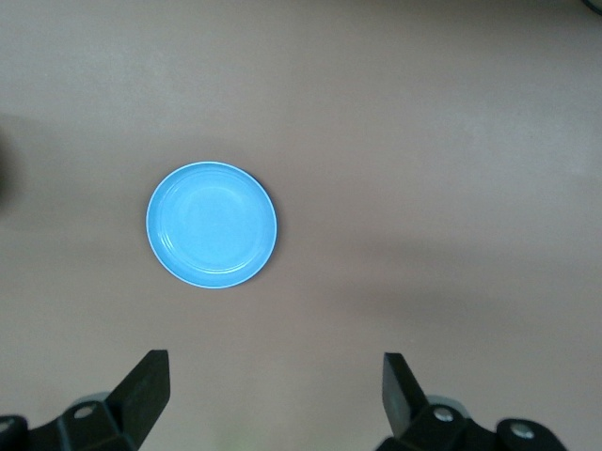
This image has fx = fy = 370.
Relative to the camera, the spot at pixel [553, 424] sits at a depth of 64.8 centimeters.
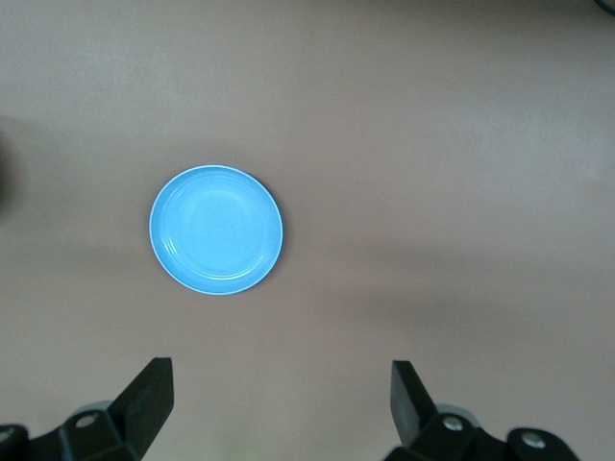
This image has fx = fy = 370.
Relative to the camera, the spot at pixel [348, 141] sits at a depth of 55.5 centimeters.
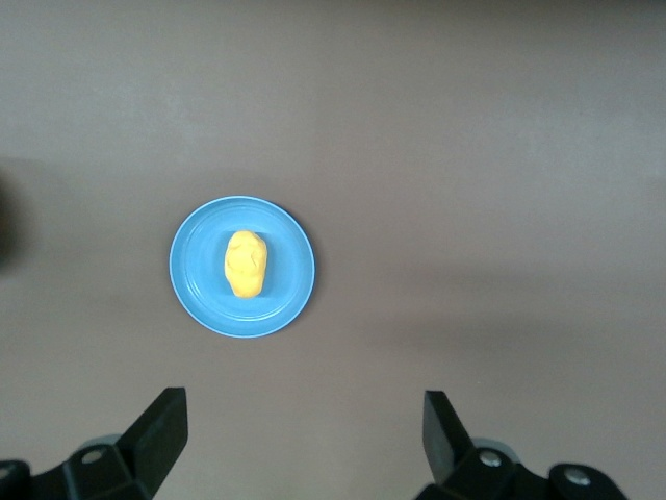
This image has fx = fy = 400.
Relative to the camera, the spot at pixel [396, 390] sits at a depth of 59.4 centimeters.
